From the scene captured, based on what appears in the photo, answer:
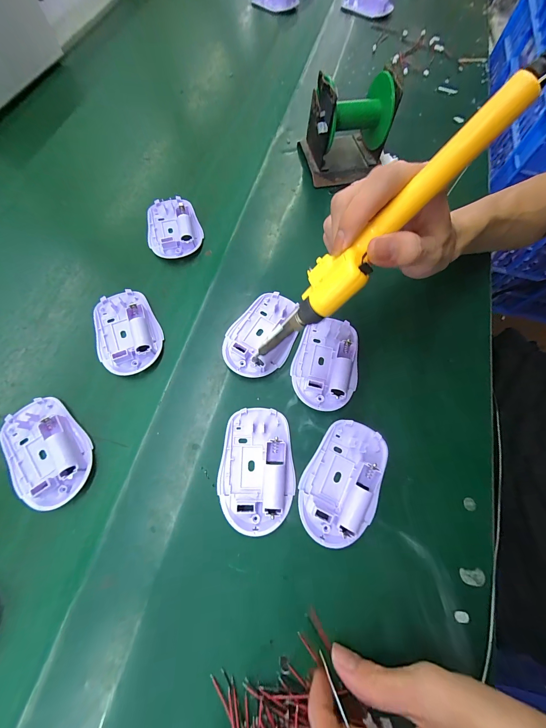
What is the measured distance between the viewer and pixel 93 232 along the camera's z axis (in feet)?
1.905

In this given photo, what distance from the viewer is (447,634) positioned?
205mm

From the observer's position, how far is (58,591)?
7.96 inches

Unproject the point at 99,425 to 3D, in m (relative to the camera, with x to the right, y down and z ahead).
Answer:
(-0.157, 0.055, 0.253)

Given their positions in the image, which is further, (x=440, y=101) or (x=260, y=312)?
(x=440, y=101)

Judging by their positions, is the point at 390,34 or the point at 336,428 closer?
the point at 336,428

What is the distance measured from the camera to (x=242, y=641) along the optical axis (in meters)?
0.198

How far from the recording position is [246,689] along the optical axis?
0.612 feet

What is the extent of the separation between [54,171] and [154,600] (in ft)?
1.936

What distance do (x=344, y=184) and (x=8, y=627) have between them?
525mm

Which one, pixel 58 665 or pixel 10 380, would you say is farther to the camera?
pixel 10 380

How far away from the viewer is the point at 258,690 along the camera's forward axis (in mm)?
187

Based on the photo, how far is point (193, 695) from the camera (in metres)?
0.186

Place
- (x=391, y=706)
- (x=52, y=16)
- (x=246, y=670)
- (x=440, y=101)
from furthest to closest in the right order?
(x=52, y=16) > (x=440, y=101) > (x=246, y=670) > (x=391, y=706)

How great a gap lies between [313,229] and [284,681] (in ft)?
1.451

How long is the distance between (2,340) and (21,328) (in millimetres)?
20

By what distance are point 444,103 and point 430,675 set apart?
674mm

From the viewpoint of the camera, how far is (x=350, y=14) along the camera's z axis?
0.510 meters

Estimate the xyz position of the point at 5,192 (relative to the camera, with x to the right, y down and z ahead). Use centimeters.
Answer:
(-42.8, -27.5, 44.7)

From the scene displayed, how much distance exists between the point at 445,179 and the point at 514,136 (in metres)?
0.496

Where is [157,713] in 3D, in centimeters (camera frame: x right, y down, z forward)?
(-7.4, 22.6, 18.1)

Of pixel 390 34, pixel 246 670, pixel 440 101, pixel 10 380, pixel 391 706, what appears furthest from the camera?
pixel 390 34

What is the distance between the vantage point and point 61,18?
540 mm
